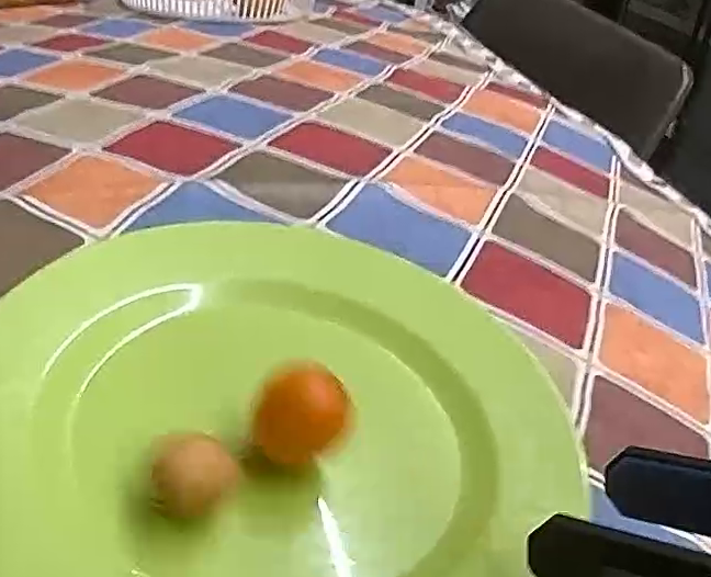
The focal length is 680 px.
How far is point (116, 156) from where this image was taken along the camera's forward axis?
38.8cm

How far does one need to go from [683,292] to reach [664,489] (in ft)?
0.99

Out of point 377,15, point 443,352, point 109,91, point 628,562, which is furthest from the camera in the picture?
point 377,15

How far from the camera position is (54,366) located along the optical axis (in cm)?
21.7

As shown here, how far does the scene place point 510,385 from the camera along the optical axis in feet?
0.84

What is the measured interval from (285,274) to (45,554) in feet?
0.53

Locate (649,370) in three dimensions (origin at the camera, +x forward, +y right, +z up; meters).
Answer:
(0.327, 0.153, -0.034)

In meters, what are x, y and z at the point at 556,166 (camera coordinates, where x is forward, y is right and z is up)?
(0.540, 0.167, 0.106)

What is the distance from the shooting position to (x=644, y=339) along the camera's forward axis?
0.35m

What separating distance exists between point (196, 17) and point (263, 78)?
0.739ft

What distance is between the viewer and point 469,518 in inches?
8.25

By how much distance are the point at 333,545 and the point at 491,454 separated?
0.228 feet

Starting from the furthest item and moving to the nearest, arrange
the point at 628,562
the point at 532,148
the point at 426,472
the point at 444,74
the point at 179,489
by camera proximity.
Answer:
the point at 444,74, the point at 532,148, the point at 426,472, the point at 179,489, the point at 628,562

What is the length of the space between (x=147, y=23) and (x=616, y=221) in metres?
0.51

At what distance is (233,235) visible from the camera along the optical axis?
0.30 meters

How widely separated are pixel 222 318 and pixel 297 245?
55 millimetres

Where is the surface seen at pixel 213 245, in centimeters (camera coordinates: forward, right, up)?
(29.0, -6.1, 2.0)

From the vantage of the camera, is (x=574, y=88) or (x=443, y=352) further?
(x=574, y=88)

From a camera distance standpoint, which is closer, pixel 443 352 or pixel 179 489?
pixel 179 489

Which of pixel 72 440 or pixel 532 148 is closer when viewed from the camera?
pixel 72 440

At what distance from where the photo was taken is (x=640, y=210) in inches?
20.32

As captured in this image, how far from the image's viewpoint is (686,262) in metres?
0.46

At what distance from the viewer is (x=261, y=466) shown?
212 millimetres
